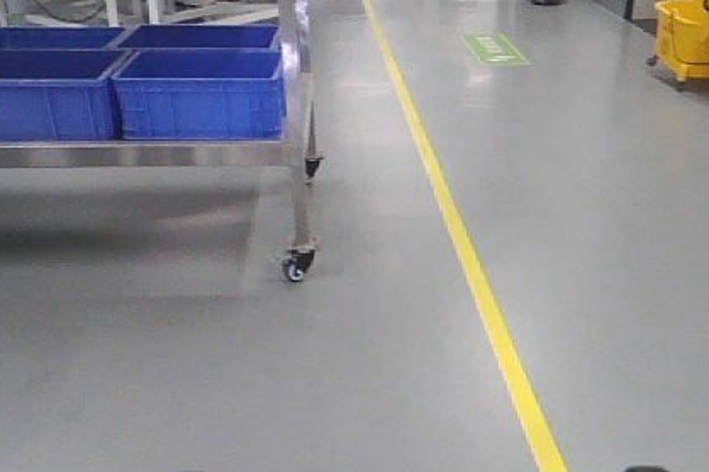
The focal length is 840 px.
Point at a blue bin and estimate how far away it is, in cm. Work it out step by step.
Pixel: (177, 94)
Edges: (117, 94), (284, 94)
Span in pixels = 284 − 117 = 167 px
Physical span ≈ 40.7 cm
Distance = focal length × physical span / span in pixels = 840 × 40.7 / 167 = 204.7 cm
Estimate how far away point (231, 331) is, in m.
2.079
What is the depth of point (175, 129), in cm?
213.0
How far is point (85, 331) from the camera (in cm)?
206.6
